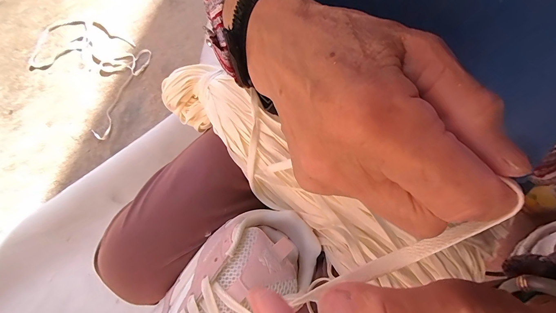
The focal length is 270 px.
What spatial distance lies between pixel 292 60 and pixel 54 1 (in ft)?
4.94

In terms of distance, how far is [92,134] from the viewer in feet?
2.80

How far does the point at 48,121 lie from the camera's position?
0.90 metres

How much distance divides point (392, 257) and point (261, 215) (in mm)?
179

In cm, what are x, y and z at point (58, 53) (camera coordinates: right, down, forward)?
(-83.2, -38.9, 102.6)

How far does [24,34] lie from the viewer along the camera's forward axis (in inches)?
42.81

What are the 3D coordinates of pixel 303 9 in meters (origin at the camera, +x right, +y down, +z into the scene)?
(0.012, -0.069, 0.128)

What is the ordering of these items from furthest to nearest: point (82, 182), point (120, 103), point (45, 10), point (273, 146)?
1. point (45, 10)
2. point (120, 103)
3. point (82, 182)
4. point (273, 146)

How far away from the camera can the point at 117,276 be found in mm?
253

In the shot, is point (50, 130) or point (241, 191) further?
point (50, 130)

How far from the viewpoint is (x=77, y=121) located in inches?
34.64

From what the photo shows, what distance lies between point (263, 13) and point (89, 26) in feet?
3.97

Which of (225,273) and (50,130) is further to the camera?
(50,130)

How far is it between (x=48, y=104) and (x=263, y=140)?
39.49 inches

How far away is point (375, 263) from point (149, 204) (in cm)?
23.1

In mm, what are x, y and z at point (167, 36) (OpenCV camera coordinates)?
(-395, -430, 967)

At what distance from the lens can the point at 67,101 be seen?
0.92m

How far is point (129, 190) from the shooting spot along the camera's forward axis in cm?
71.4

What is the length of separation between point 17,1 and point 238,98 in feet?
5.14

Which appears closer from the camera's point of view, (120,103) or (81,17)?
(120,103)

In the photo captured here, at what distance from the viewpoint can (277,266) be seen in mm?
250

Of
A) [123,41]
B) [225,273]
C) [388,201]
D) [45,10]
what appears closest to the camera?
[388,201]

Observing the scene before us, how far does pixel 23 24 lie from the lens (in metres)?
1.13
